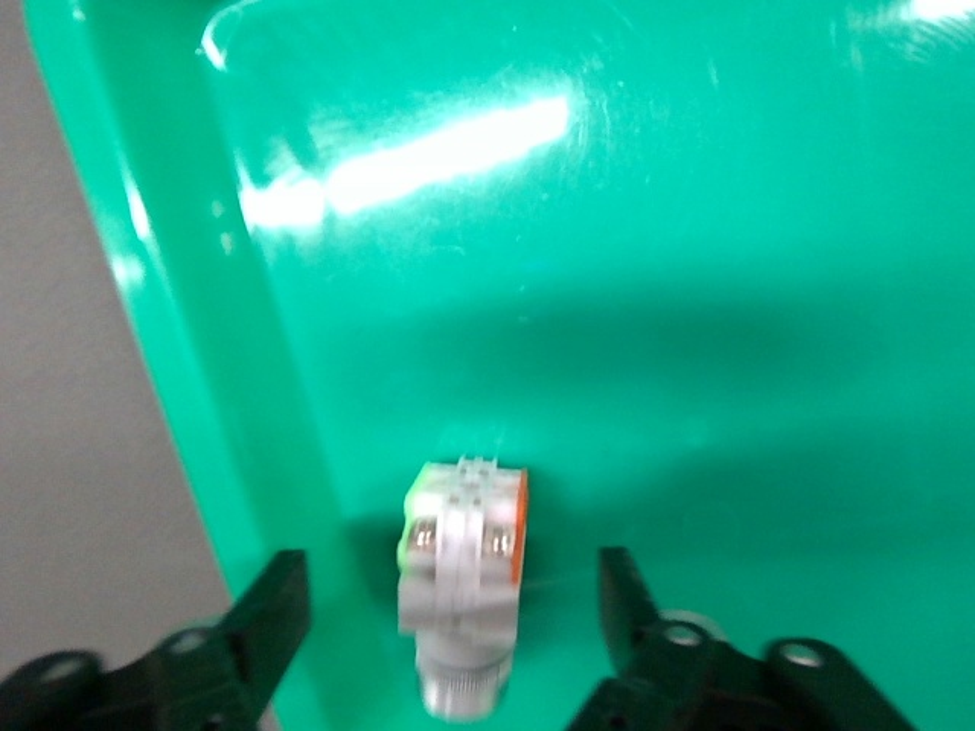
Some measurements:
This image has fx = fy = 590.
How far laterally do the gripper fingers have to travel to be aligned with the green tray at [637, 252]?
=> I'd say 4.9 cm to the right.
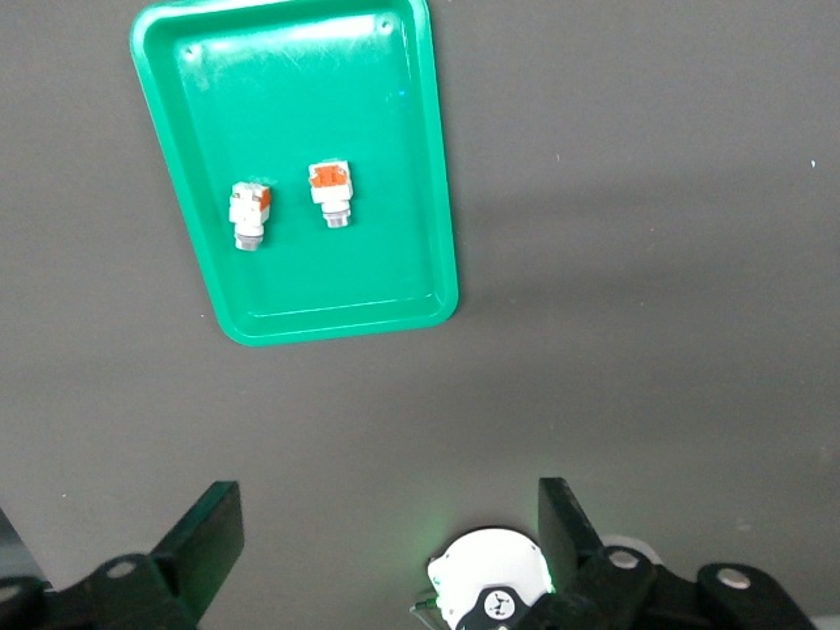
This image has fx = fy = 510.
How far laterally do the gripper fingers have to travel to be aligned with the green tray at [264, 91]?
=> I'd say 14.3 cm to the left.
